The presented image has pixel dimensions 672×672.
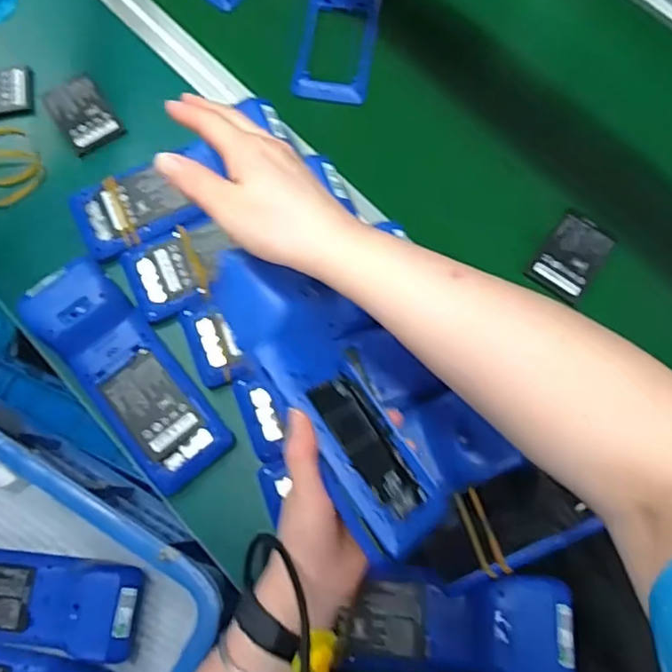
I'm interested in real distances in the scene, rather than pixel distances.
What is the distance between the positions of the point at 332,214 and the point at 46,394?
1.649 ft

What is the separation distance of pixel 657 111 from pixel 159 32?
60.4 cm

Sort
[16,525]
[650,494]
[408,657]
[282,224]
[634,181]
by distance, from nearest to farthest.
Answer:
[650,494]
[282,224]
[408,657]
[16,525]
[634,181]

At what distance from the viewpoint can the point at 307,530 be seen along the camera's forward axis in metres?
0.370

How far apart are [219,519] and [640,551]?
0.357m

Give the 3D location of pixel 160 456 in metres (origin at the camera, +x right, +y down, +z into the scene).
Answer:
(-0.155, 0.106, 0.527)

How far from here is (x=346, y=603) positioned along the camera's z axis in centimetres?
48.2

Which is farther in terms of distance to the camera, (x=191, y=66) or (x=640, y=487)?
(x=191, y=66)

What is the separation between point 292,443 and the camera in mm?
373

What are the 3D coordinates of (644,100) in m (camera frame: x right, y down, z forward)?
(0.384, -0.294, 0.743)

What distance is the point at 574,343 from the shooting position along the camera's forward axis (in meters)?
0.295

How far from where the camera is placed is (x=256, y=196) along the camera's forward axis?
328 millimetres

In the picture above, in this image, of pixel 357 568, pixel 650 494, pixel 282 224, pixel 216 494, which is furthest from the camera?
pixel 216 494

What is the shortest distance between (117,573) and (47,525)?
122 millimetres

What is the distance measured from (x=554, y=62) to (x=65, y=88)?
614 millimetres

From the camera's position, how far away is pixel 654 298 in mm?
716

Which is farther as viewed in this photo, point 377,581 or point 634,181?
point 634,181

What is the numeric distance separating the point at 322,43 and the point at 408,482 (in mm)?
496

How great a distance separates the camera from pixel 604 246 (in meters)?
0.584

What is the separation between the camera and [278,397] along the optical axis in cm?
39.3

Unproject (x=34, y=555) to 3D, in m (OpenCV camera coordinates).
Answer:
(-0.297, 0.215, 0.590)

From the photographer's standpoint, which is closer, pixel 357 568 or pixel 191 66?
pixel 357 568

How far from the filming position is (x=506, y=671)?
441 millimetres
